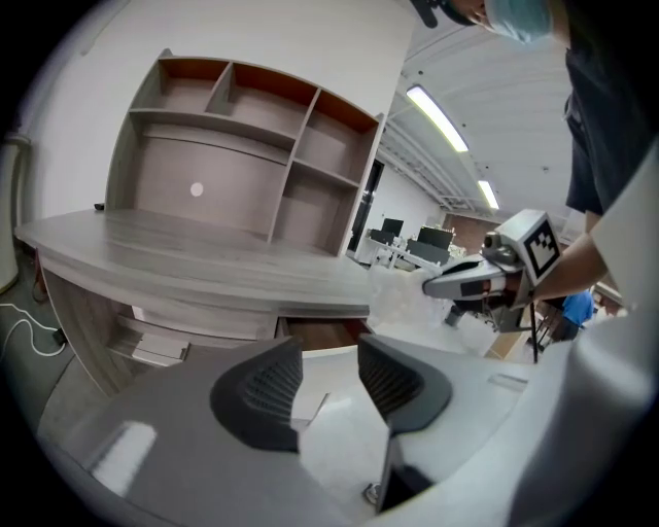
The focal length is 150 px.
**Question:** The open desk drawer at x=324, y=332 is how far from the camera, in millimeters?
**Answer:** I'd say 338 millimeters.

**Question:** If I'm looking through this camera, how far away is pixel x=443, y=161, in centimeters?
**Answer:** Its depth is about 245.8 centimeters.

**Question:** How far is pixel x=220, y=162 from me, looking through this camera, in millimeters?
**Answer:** Maybe 416 millimeters.

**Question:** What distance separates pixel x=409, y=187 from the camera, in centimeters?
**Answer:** About 382.5 centimeters.

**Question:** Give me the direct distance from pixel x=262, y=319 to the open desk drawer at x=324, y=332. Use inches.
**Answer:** I'd say 6.3 inches.

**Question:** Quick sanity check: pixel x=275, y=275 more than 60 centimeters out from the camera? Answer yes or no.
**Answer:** no

